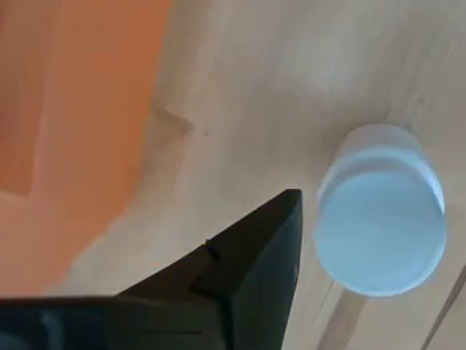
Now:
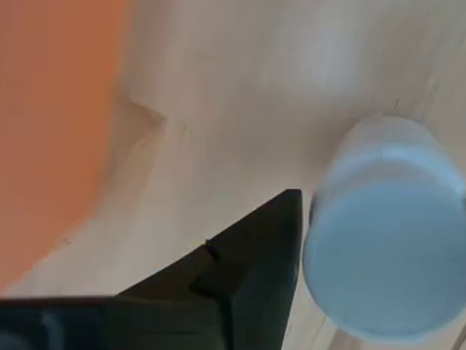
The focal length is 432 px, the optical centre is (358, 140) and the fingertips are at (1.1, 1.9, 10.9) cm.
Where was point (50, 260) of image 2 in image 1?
[89, 253]
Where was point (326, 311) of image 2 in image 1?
[335, 277]
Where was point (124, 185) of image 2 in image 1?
[155, 185]
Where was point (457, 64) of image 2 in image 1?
[437, 79]
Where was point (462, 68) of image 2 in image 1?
[442, 82]
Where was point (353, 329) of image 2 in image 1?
[358, 289]
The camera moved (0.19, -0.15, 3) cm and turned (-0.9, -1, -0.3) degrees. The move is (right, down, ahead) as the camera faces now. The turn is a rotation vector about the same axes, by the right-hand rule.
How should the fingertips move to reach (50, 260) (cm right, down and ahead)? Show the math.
In image 1: (89, 253)
Lens distortion: small
Without the rotation = (89, 253) rotated by (0.9, 1, 0.3) degrees = (100, 243)
Disparity in x = 100 - 50 = 50 px
Pixels from centre = 100 - 358 = -258 px
Depth = (focal length · move right - pixels from centre · move ahead) / disparity = (432 · 0.19 - (-258) · 3) / 50 = (82.08 - (-774)) / 50 = 856.08 / 50 = 17.1 cm
Right of the camera = (x - centre x) · depth / focal length = (50 - 358) · 17.1 / 432 = -12.2 cm
Down from the camera = (y - centre y) · depth / focal length = (260 - 140) · 17.1 / 432 = 4.8 cm
Offset = (right, down, depth) - fingertips = (-12.2, 4.8, 17.1) - (1.1, 1.9, 10.9) = (-13.3, 2.9, 6.2) cm
Would closing now pinch that exact spot? no
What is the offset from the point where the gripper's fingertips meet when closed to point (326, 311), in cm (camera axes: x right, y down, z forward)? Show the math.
In image 1: (335, 277)
Lens distortion: small
Without the rotation = (335, 277) rotated by (0.9, 1, 0.3) degrees = (342, 269)
Disparity in y = 269 - 311 = -42 px
Pixels from centre = 269 - 140 = 129 px
Depth = (focal length · move down - pixels from centre · move ahead) / disparity = (432 · (-0.15) - 129 · 3) / (-42) = (-64.8 - 387) / (-42) = -451.8 / (-42) = 10.8 cm
Right of the camera = (x - centre x) · depth / focal length = (326 - 358) · 10.8 / 432 = -0.8 cm
Down from the camera = (y - centre y) · depth / focal length = (311 - 140) · 10.8 / 432 = 4.3 cm
Offset = (right, down, depth) - fingertips = (-0.8, 4.3, 10.8) - (1.1, 1.9, 10.9) = (-1.9, 2.4, -0.1) cm
Would closing now pinch that exact spot? no
